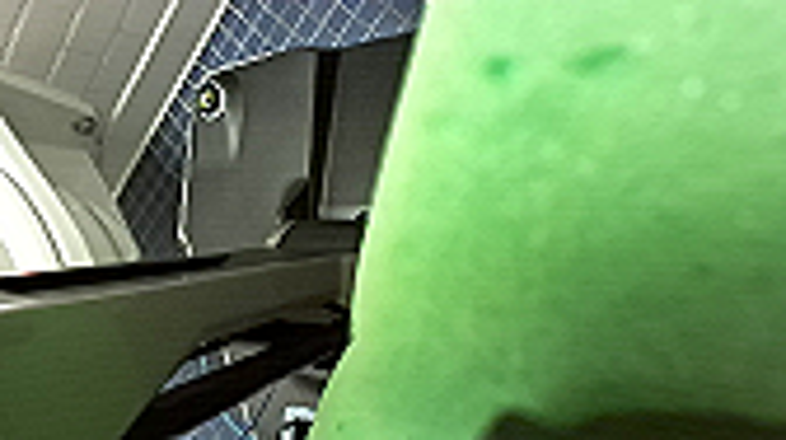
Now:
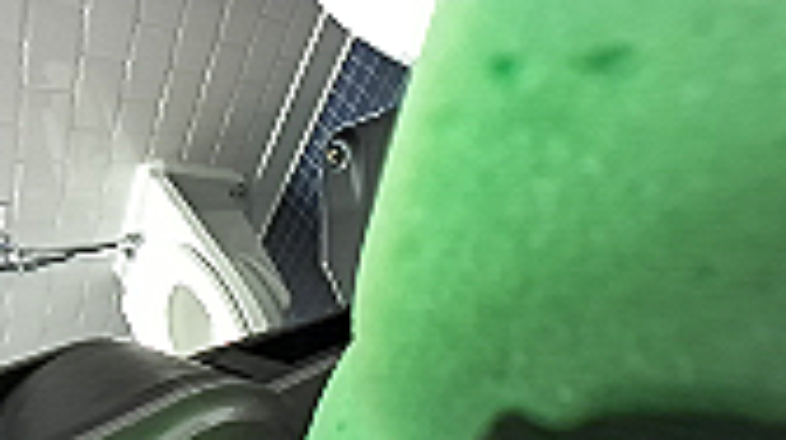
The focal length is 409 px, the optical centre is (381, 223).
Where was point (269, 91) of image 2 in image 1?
[135, 2]
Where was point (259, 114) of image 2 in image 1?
[123, 30]
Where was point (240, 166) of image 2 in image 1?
[91, 95]
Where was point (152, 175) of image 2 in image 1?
out of view
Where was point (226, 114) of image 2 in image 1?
[73, 18]
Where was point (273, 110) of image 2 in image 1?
[142, 30]
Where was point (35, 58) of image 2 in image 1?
out of view
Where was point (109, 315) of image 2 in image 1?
out of view
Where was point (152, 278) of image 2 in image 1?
out of view
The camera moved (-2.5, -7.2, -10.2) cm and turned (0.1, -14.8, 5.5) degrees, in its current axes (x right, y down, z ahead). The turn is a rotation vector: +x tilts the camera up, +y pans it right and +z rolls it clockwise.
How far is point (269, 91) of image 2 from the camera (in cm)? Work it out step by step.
In image 1: (135, 2)
Lens distortion: small
Corrected for the turn = (135, 2) rotated by (-0.1, 14.8, -5.5) degrees = (245, 45)
Shift in y = 45 − 91 = -46 px
Pixels from centre = 45 − 223 = -178 px
Depth = (focal length × move down − pixels from centre × move ahead) / shift = (409 × (-7.2) − (-178) × (-10.2)) / (-46) = (-2944.8 − 1815.6) / (-46) = -4760.4 / (-46) = 103.5 cm
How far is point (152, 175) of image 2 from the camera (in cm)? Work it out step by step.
In image 1: out of view, so can't triangulate
Estimated depth ≈ 94.7 cm
